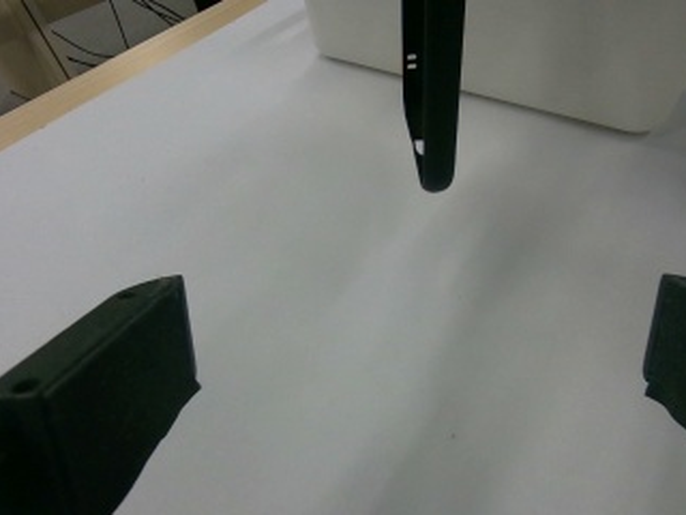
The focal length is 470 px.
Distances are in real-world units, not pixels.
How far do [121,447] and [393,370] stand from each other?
137mm

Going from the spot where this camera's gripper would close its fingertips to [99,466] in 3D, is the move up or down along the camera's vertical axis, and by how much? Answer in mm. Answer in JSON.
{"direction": "down", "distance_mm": 22}

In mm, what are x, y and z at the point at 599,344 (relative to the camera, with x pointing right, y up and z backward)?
(111, -38, -192)

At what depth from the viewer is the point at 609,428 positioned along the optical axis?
16.9 cm

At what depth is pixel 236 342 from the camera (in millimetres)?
216

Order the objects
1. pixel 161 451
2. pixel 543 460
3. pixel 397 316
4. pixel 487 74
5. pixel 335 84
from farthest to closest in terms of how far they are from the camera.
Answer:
pixel 335 84 → pixel 487 74 → pixel 397 316 → pixel 161 451 → pixel 543 460

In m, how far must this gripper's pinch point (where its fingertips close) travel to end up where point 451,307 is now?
0.107

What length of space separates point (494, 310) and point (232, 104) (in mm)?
253

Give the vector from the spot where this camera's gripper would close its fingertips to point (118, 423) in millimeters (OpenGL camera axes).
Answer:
(-52, -17, 41)

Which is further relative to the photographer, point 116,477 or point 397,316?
point 397,316

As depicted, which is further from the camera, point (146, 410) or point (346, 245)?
point (346, 245)

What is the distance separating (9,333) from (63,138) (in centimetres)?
17.2

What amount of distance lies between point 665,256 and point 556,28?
14.0cm

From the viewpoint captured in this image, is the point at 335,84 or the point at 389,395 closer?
the point at 389,395

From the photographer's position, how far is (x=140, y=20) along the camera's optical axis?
5.246 ft

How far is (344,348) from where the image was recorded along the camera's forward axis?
0.206m

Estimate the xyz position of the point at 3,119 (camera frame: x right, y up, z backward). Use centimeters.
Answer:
(-28.6, 11.7, -41.6)

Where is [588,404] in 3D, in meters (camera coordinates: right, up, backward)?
(0.097, -0.058, -0.176)

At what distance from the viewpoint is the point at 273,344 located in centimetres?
21.3

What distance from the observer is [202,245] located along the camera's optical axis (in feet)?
0.851

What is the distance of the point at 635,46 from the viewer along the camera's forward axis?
0.236 meters

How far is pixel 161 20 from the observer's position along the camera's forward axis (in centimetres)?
161.0

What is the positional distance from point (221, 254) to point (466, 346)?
13.6 centimetres

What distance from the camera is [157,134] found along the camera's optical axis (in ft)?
1.113

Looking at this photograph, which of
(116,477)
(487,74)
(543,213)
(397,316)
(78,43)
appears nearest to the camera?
(116,477)

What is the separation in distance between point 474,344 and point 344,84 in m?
0.240

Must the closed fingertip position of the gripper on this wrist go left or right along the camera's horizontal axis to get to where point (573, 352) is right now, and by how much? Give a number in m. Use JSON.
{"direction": "right", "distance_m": 0.079}
